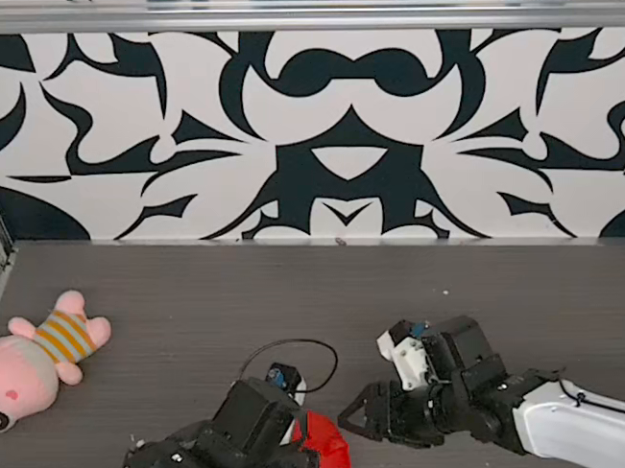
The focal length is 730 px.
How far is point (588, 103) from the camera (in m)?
1.08
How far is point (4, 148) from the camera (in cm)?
112.7
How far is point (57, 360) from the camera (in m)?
1.02
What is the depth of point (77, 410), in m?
1.02
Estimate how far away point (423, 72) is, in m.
1.04
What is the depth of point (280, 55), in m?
1.01
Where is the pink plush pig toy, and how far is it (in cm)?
(22, 371), 97.7 cm
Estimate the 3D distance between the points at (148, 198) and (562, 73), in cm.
67.0
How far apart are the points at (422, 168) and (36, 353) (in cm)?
64.6
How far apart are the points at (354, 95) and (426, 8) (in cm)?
15.5
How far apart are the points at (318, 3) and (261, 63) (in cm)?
11.8
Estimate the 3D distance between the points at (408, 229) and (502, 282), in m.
0.18
